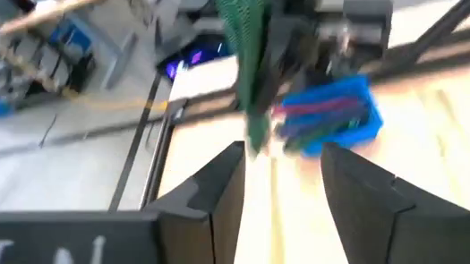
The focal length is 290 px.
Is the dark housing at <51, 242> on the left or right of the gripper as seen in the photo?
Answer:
Left
